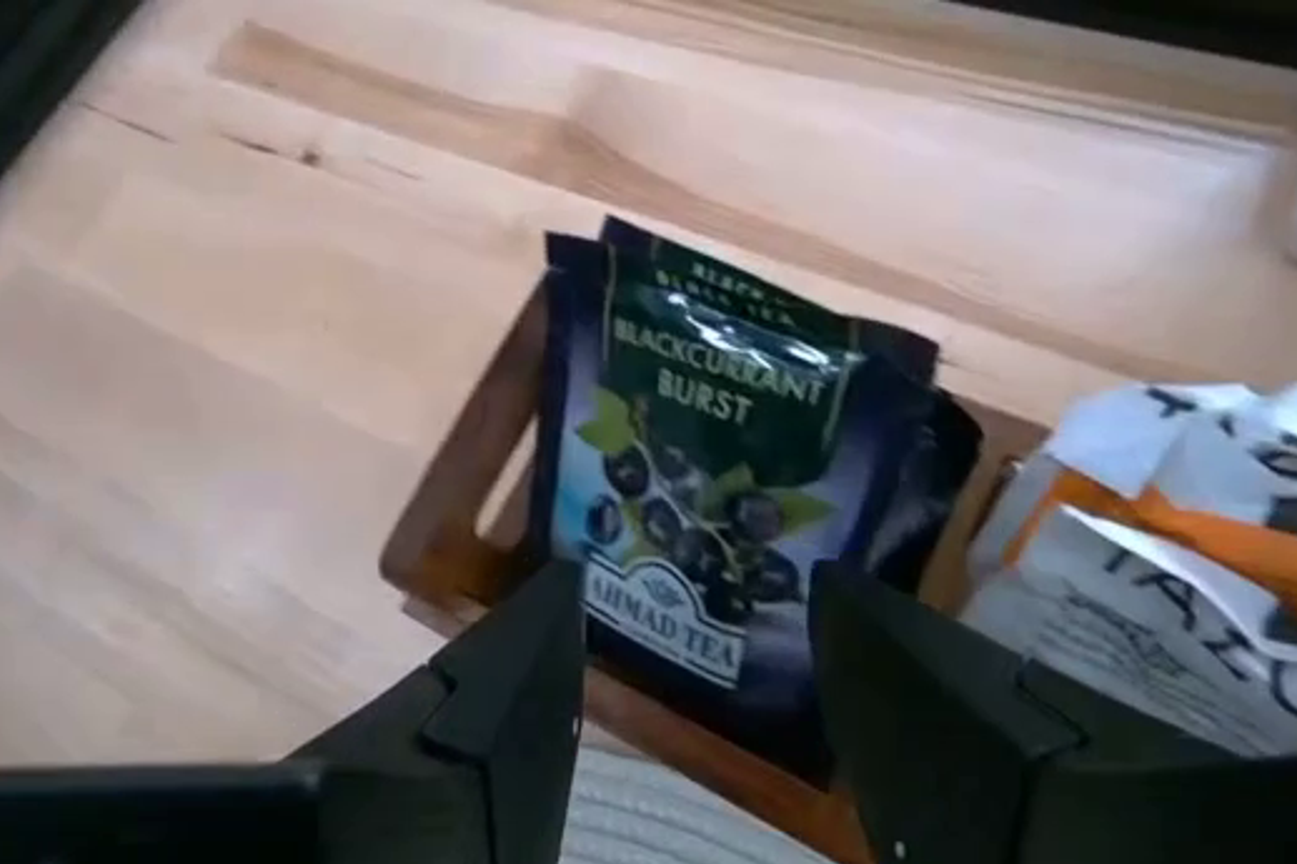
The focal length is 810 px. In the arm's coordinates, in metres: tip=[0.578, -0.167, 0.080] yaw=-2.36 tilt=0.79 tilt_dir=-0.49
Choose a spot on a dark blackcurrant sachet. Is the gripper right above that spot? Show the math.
Dark blackcurrant sachet: at (719, 477)
Spot straight below the gripper: (735, 623)
Error right in the picture: about 0.001 m
Error up in the picture: about 0.021 m
Picture right, in the arm's axes = (cos(yaw), sin(yaw)) = (cos(-2.36), sin(-2.36)) = (-0.710, -0.704)
Picture up, in the arm's axes = (-sin(yaw), cos(yaw)) = (0.704, -0.710)
Move = error right * picture right + error up * picture up = 0.001 * (-0.710, -0.704) + 0.021 * (0.704, -0.710) = (0.014, -0.016) m
Target = tip + move = (0.578, -0.167) + (0.014, -0.016) = (0.592, -0.183) m
Distance to move = sqrt(0.014^2 + (-0.016)^2) = 0.021 m
Lined up (within 0.02 m)? 0.021 >= 0.02, so no
